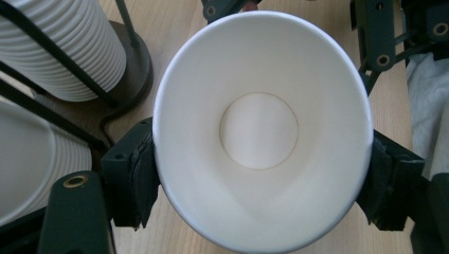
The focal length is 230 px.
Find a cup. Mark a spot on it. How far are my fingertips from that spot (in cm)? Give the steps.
Where the fingertips would meet: pixel (244, 142), depth ≈ 11.4 cm
Cup: pixel (258, 131), depth ≈ 12.7 cm
Ahead = object depth - fingertip depth = 12.7 - 11.4 = 1.3 cm
Right of the fingertips ≈ 0.9 cm
Down from the fingertips ≈ -0.5 cm
Total distance = √(ahead² + right² + down²) = √(1.3² + 0.9² + (-0.5)²) = 1.7 cm
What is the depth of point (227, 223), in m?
0.082
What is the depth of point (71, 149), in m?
0.157
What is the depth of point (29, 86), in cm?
18.7
